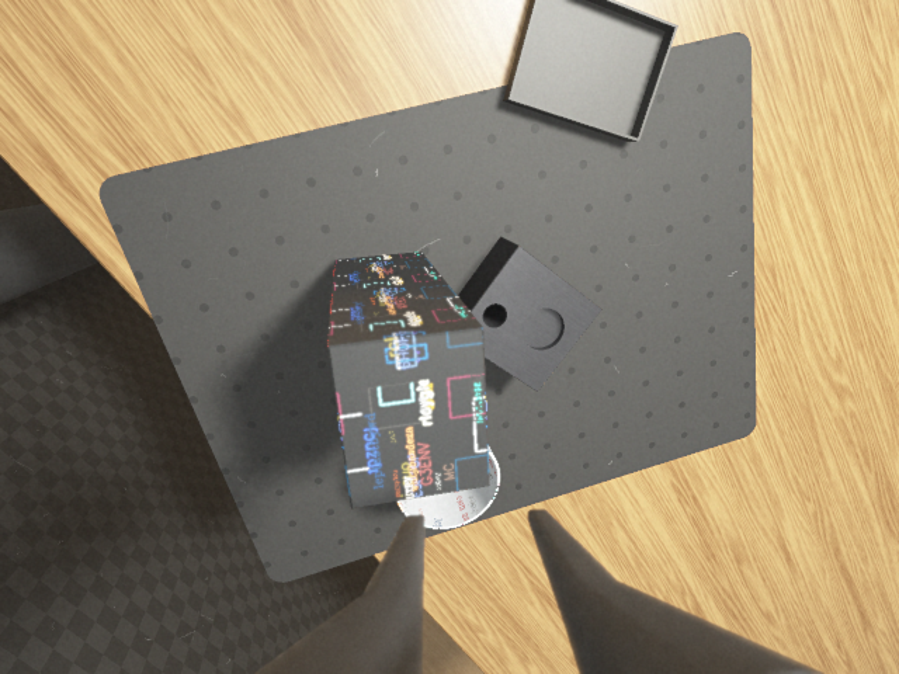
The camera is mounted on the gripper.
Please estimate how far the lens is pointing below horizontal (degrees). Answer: 68
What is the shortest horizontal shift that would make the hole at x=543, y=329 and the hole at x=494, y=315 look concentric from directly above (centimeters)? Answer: 3.5
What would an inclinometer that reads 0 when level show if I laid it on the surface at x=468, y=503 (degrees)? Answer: 89
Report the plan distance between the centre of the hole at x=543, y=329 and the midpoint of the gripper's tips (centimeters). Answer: 9.2
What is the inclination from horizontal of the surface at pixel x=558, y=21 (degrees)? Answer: 0
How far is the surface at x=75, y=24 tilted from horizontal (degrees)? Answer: 0
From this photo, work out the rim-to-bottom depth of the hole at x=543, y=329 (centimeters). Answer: 0.5
